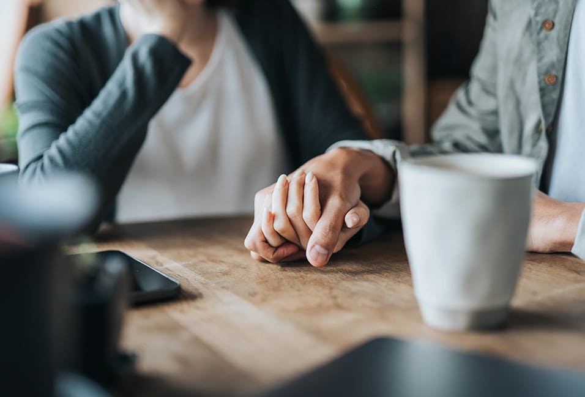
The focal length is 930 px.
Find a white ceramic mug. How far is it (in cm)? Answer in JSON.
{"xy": [465, 234], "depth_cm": 57.2}
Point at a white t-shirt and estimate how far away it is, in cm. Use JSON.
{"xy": [208, 142], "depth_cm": 123.0}
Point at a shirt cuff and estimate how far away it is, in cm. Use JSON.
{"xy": [392, 160], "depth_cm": 86.0}
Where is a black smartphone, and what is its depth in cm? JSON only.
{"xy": [139, 275], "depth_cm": 69.5}
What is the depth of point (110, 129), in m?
0.923
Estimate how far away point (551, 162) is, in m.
0.952
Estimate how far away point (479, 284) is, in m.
0.582
